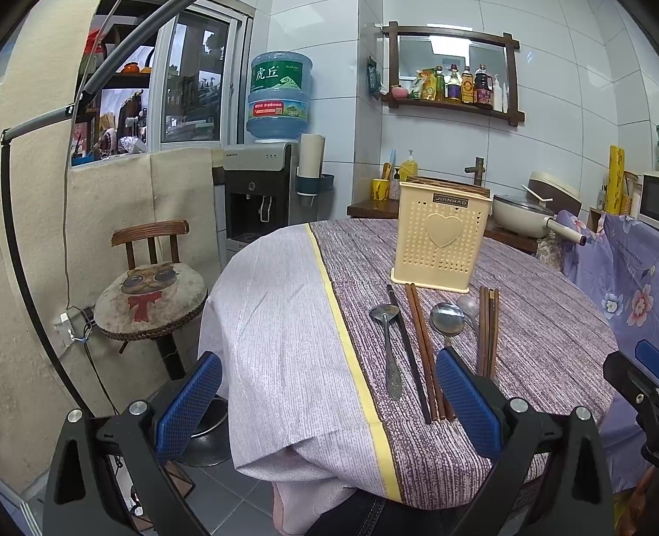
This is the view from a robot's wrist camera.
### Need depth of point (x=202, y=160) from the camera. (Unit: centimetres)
Roughly 91.8 centimetres.

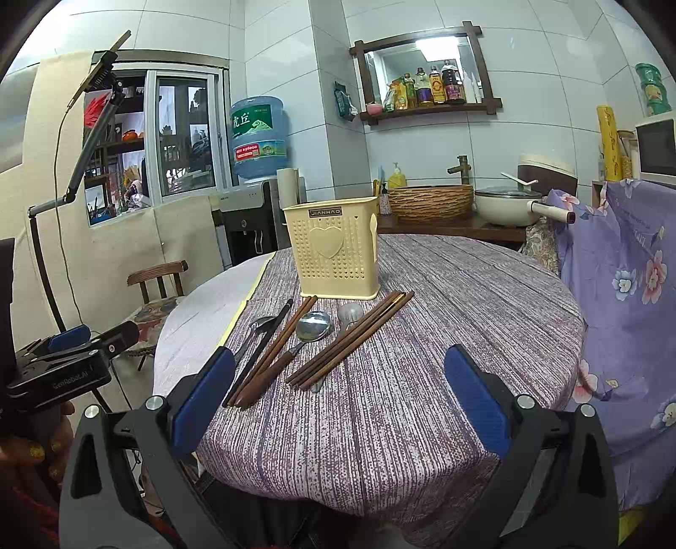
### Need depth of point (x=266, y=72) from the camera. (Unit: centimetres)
Roughly 105.8 centimetres.

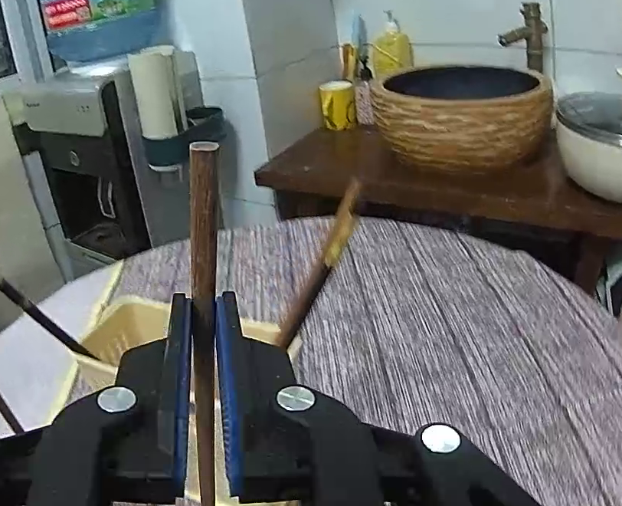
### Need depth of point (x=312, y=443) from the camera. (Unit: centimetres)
Roughly 7.0 centimetres.

